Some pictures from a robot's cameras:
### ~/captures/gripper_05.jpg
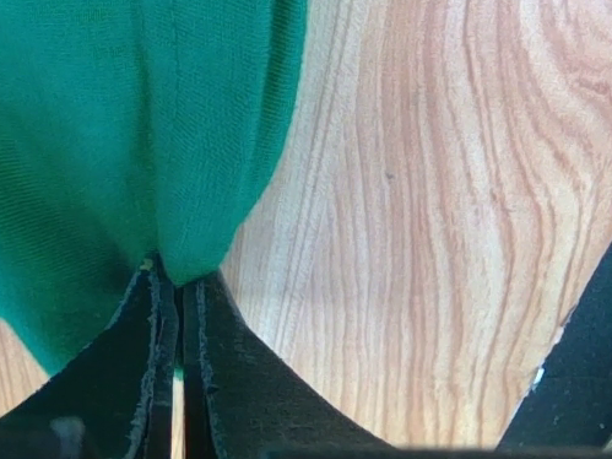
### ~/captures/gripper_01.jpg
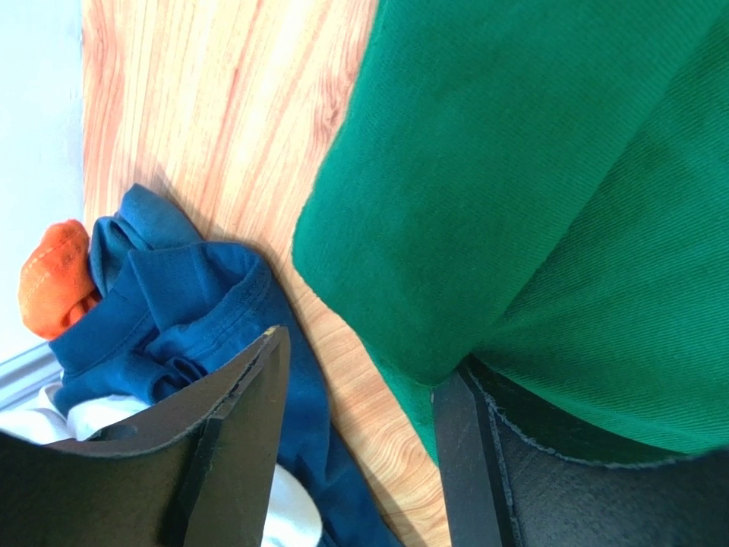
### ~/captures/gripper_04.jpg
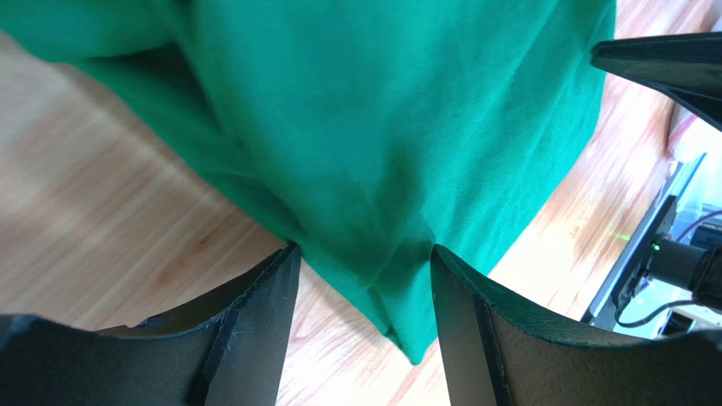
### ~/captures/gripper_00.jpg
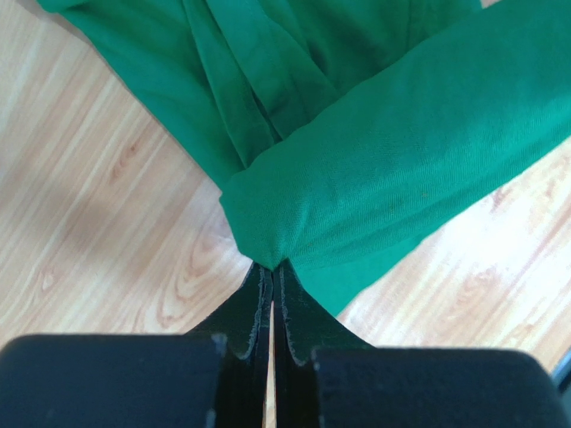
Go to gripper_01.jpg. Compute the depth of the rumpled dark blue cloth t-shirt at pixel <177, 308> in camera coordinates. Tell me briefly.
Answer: I'd say 195mm.
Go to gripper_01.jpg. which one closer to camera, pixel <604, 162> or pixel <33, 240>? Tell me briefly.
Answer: Looks like pixel <604, 162>.
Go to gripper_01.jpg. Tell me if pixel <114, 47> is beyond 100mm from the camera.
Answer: Yes.
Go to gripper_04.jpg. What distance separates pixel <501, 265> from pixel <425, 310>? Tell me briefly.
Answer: Roughly 133mm in a straight line.
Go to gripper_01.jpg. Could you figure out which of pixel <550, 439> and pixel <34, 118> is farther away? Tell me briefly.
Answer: Pixel <34, 118> is deeper.
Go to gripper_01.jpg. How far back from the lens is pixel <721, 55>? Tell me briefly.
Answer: The camera is 80mm from pixel <721, 55>.
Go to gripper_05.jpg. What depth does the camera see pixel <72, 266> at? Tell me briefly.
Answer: Around 142mm.
